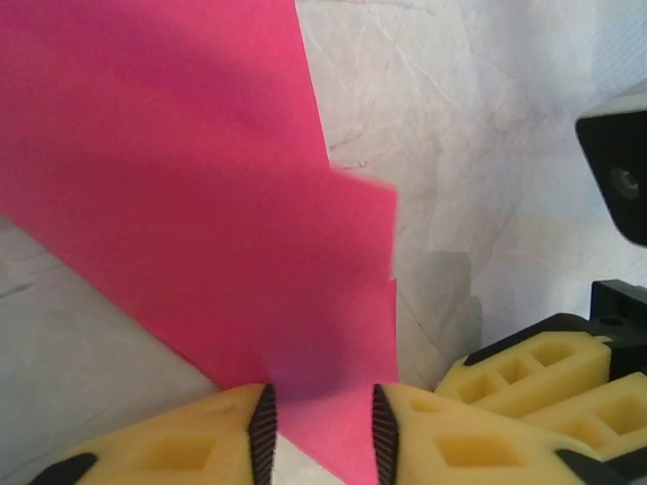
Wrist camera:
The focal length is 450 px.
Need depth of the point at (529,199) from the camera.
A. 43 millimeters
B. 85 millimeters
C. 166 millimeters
C.
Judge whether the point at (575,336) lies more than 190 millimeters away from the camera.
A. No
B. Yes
A.
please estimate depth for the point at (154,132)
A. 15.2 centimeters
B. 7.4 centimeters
B.
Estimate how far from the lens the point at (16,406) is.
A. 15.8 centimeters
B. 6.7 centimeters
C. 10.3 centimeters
B.
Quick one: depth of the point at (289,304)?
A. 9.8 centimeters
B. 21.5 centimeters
A.
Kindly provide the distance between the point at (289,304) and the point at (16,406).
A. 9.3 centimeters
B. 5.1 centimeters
B.
